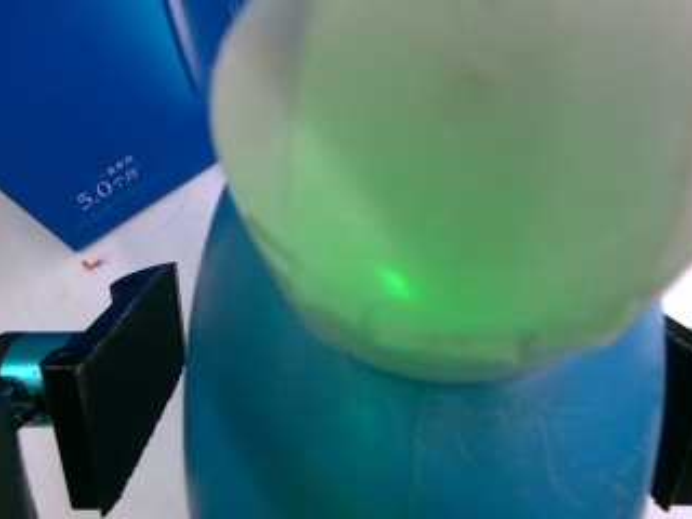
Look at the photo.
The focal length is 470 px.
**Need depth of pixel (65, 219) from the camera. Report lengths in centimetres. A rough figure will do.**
Roughly 21 centimetres.

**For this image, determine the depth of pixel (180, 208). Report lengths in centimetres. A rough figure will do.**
I'd say 24 centimetres.

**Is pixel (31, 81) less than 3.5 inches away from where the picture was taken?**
no

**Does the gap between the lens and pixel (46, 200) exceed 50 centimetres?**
no

